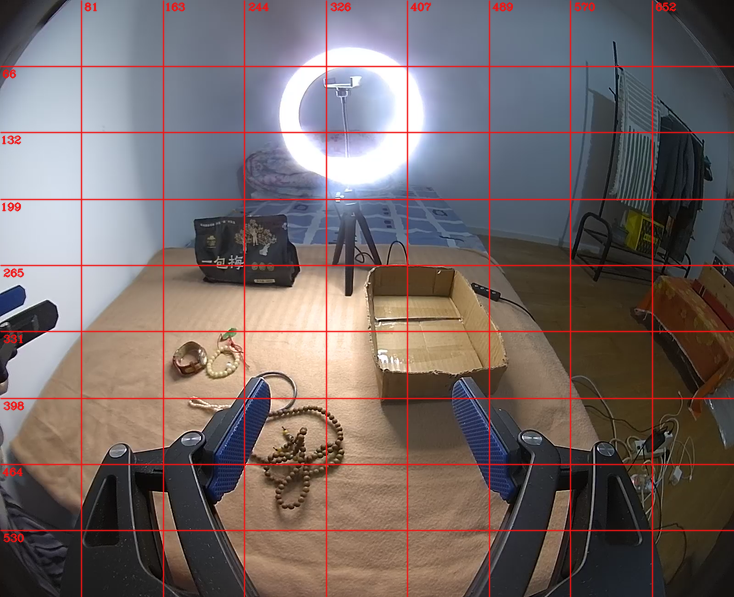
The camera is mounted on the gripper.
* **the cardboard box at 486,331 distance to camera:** 38.3cm
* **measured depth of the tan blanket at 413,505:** 23.0cm
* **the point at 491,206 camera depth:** 169.0cm
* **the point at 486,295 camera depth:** 54.4cm
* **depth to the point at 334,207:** 109.7cm
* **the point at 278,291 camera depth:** 55.3cm
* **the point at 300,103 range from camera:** 41.0cm
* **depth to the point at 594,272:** 141.7cm
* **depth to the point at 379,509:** 22.8cm
